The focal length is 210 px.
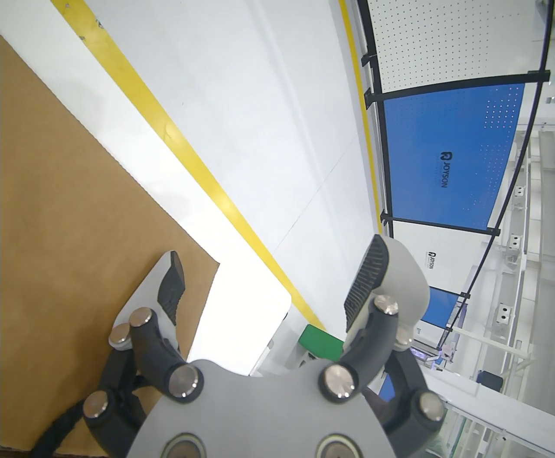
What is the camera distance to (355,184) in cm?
193.8

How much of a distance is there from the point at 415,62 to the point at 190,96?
1.721 metres

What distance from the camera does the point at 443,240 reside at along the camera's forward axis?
232.3cm

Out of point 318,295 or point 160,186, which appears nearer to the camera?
point 160,186

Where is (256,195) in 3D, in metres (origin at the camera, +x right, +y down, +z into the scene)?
(-0.053, -0.195, 1.105)

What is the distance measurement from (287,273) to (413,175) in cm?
172.8

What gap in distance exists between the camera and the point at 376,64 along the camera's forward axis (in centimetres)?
156.1

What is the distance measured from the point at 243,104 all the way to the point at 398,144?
1.713m

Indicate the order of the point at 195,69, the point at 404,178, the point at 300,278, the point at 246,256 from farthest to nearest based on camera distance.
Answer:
the point at 404,178
the point at 300,278
the point at 195,69
the point at 246,256

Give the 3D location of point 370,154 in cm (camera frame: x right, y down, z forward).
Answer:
(109.8, -82.4, 209.1)

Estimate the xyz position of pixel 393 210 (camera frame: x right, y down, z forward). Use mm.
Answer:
(1572, -281, 2471)

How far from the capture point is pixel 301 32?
1086 millimetres

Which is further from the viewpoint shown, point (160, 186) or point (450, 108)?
point (450, 108)

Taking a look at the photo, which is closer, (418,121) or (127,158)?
(127,158)

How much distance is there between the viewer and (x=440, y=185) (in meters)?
1.924

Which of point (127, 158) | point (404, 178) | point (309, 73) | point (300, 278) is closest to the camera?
point (127, 158)

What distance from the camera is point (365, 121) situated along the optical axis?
1867mm

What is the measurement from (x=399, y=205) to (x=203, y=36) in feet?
8.141

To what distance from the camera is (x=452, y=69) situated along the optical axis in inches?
50.26

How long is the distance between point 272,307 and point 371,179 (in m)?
2.262

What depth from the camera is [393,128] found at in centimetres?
182.3

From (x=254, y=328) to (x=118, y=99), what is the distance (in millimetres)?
371

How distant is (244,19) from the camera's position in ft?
2.769
